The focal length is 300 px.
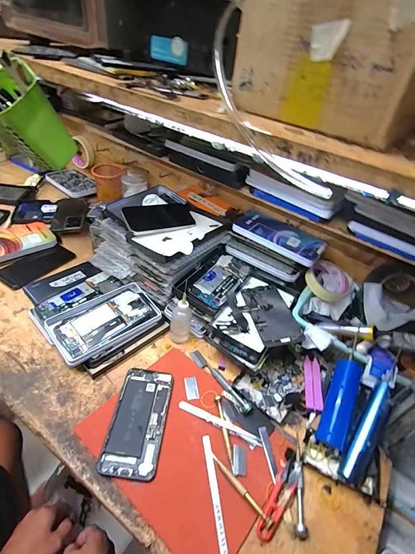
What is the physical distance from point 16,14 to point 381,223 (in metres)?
0.642

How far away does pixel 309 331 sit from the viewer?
537 millimetres

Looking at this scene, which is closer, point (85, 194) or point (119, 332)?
point (119, 332)

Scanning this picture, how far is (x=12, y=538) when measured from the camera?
47.5cm

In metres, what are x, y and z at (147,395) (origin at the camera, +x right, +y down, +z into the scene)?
(-0.094, 0.186, 0.473)

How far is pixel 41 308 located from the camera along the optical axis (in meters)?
0.551

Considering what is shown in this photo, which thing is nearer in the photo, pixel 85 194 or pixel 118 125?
pixel 118 125

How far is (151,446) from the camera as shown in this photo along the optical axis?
42.0 cm

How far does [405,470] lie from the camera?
0.526 metres

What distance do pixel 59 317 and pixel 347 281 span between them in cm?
56.1

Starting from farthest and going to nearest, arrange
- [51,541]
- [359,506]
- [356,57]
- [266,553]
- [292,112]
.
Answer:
[51,541]
[359,506]
[266,553]
[292,112]
[356,57]

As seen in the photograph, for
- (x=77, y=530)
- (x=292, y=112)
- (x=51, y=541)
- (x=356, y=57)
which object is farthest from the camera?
(x=77, y=530)

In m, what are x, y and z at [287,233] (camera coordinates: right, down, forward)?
(0.166, -0.089, 0.626)

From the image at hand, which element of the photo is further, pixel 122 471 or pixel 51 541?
pixel 51 541

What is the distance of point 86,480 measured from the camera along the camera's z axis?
38.6cm

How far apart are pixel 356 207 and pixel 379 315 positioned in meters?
0.204

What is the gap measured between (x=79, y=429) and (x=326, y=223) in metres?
0.527

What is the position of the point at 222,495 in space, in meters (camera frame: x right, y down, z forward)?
(0.019, 0.279, 0.386)

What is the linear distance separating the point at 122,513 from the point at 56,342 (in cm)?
26.1

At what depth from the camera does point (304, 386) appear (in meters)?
0.511

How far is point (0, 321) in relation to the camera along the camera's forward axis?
1.794 ft

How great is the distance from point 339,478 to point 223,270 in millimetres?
393

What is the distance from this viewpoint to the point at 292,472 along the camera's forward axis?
1.358ft
